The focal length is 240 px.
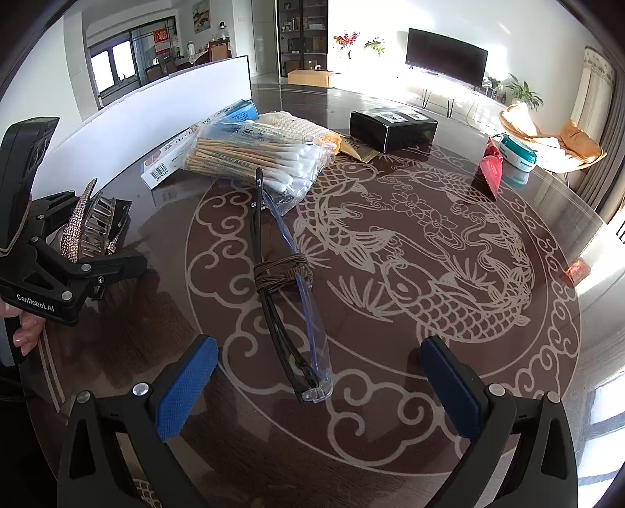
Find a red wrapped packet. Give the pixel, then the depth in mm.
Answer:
(490, 167), 186 mm

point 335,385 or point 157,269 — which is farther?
point 157,269

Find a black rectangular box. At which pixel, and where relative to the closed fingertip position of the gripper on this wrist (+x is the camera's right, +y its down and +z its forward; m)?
(392,125), offset (0.077, -0.184, 0.079)

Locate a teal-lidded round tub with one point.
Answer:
(517, 154)

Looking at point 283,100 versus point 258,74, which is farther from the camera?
point 258,74

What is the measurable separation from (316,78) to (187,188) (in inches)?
111.96

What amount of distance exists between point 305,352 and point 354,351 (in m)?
0.024

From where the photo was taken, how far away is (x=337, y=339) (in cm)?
11.7

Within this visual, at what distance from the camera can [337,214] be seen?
6.73 inches

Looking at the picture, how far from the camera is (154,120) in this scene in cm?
24.7

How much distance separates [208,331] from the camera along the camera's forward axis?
0.119m

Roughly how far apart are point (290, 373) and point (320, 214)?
111mm

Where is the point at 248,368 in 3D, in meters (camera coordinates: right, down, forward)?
(-0.034, 0.049, 0.108)

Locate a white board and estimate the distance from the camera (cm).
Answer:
(156, 117), 24.6 cm

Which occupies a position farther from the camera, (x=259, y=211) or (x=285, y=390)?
(x=259, y=211)

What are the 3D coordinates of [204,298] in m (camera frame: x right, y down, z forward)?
(-0.067, 0.018, 0.131)

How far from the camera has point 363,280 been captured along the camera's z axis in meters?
0.138

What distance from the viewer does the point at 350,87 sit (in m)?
2.222

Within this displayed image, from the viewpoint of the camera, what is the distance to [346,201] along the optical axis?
0.180 metres

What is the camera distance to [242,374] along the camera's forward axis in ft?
0.348

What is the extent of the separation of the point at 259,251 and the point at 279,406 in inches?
3.63
